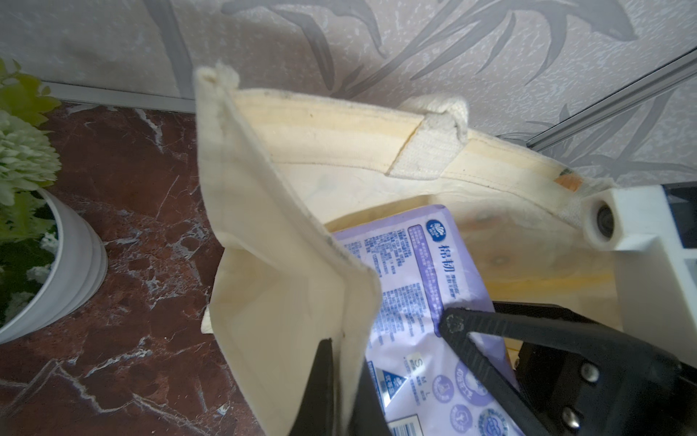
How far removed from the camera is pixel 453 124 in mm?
132

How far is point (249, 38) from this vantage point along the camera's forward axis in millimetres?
300

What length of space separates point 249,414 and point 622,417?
1.079ft

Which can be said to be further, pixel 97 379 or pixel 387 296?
pixel 97 379

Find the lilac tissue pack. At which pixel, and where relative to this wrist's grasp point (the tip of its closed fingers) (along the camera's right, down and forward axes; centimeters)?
(415, 294), offset (4.0, -0.8, 4.9)

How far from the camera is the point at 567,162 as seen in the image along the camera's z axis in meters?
0.621

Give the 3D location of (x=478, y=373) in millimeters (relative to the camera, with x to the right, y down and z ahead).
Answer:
(69, 77, 128)

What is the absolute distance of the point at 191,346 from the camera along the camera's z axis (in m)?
0.285

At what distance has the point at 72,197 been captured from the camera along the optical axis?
27.8cm

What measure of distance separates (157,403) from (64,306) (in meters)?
0.135

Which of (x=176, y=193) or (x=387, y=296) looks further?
(x=176, y=193)

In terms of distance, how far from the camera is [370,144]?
5.14 inches

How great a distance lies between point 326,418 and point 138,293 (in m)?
0.321

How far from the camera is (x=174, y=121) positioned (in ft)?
1.103

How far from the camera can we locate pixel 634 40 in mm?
392

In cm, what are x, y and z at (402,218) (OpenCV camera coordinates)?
(3.5, 0.1, 15.6)

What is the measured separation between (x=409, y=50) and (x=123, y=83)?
0.397 m

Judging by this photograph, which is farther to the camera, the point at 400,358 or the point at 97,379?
the point at 97,379
